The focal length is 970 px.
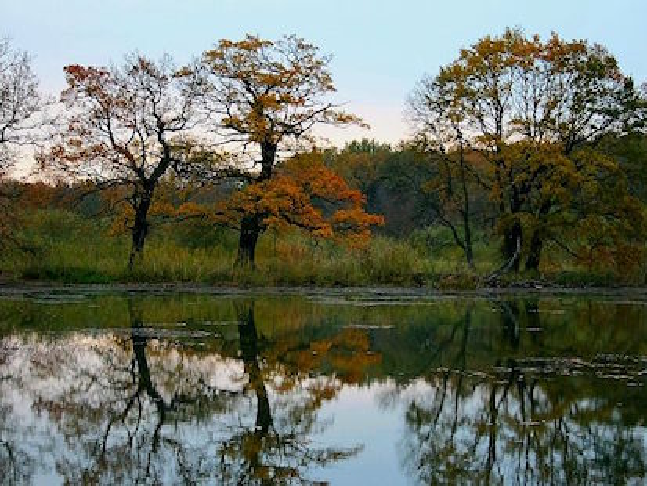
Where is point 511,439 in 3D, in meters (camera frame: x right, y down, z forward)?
(1.71, 1.80, 8.97)

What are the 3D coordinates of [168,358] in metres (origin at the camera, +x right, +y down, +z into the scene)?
(-2.19, 1.63, 13.62)

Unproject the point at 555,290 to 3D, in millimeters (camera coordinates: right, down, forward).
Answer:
(7778, 1606, 33079)

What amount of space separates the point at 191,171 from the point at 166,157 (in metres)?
1.06

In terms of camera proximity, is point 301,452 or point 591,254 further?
point 591,254

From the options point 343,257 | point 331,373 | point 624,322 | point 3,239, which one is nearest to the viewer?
point 331,373

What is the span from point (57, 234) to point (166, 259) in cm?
496

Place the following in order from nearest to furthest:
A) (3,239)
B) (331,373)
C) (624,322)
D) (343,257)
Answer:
(331,373)
(624,322)
(3,239)
(343,257)

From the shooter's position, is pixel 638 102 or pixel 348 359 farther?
pixel 638 102

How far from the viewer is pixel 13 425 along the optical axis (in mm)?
8884

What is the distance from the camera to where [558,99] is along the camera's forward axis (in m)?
36.5

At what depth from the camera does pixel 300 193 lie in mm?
32378

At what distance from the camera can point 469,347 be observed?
1604 centimetres

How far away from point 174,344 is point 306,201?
18.0m

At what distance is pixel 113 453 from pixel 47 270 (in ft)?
74.5

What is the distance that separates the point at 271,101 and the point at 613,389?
72.4ft

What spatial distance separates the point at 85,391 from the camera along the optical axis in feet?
35.7

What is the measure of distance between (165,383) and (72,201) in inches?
849

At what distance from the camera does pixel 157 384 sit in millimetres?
11436

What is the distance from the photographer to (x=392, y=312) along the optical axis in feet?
73.4

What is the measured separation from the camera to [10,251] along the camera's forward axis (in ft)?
96.4

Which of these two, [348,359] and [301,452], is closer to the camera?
[301,452]

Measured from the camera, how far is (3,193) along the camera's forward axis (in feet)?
94.1
